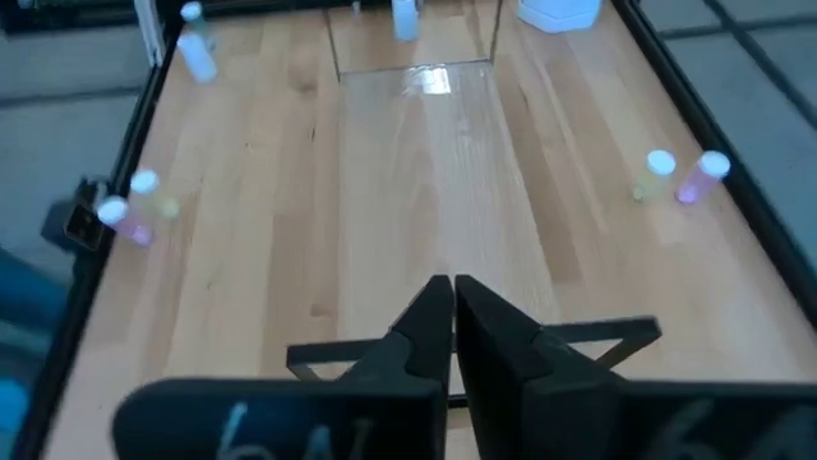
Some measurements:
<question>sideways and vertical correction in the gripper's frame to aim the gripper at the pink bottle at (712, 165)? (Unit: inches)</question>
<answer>11.8 inches to the right, then 1.3 inches down</answer>
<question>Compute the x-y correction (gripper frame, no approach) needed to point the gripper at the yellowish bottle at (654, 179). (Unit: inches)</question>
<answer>9.9 inches to the right, then 2.0 inches down</answer>
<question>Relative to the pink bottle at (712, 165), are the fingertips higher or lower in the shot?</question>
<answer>lower</answer>
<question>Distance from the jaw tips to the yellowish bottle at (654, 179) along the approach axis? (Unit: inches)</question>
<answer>approx. 13.1 inches</answer>
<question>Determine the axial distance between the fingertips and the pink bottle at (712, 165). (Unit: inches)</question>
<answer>approx. 12.6 inches</answer>
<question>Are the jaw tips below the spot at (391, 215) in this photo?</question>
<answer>yes</answer>
